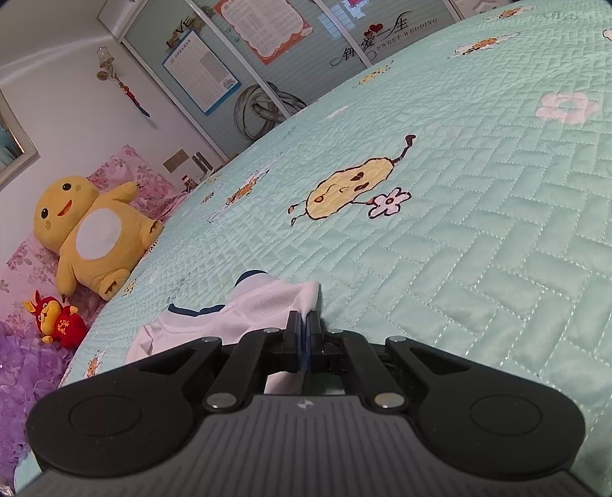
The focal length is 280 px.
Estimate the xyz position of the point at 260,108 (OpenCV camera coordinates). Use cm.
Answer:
(-33.7, -100.7, 185.2)

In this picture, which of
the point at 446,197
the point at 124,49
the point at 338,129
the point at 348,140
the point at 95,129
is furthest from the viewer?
the point at 124,49

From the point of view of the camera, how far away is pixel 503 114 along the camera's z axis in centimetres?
16.1

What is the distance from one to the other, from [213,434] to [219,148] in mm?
2376

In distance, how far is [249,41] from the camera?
1.507 metres

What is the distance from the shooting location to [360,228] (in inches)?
7.28

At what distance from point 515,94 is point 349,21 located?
5.480 ft

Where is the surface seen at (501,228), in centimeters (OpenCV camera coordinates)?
(8.8, -1.0, 10.8)

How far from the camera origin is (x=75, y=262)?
84.0 centimetres

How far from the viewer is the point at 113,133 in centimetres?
144.1

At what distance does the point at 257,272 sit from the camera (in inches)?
8.28

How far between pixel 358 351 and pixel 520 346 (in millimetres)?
56

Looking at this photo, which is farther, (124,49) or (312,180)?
(124,49)

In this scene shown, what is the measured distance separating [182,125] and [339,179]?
2.164 metres

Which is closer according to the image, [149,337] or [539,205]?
[539,205]

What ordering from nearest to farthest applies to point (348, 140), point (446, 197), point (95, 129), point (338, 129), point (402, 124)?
point (446, 197)
point (402, 124)
point (348, 140)
point (338, 129)
point (95, 129)

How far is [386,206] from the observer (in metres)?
0.182

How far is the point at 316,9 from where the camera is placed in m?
1.282

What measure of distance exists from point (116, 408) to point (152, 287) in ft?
1.665

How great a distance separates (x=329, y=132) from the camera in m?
0.421

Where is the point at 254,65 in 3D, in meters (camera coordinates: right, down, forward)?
(-0.363, -1.252, 1.631)

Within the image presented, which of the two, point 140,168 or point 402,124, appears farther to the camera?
point 140,168

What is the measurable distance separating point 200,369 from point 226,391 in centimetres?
1.4
